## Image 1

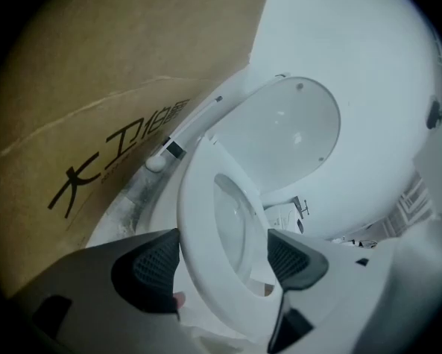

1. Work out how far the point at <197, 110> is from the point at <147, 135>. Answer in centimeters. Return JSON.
{"value_cm": 38.0}
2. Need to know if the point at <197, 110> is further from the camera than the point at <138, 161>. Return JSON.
{"value": true}
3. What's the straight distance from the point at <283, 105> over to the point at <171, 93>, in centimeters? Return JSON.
{"value_cm": 27.5}
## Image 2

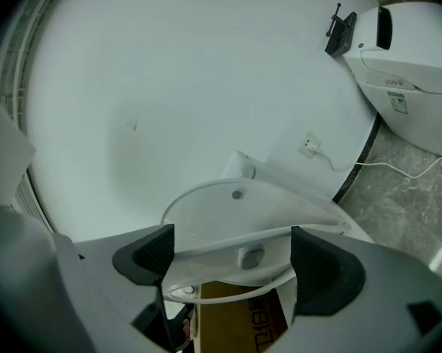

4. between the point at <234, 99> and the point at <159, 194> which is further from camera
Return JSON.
{"value": "point at <159, 194>"}
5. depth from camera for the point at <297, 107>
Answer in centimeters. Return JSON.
{"value_cm": 31.7}
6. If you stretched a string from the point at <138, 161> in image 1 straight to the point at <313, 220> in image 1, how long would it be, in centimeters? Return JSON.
{"value_cm": 167.6}
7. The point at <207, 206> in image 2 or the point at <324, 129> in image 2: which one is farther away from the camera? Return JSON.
{"value": "point at <324, 129> in image 2"}
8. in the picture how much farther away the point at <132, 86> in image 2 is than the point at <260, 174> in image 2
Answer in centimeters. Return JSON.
{"value_cm": 8.3}
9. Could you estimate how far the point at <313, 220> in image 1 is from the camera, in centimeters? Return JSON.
{"value_cm": 105.9}
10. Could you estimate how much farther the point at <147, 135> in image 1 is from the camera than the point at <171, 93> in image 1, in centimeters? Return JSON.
{"value_cm": 6.4}
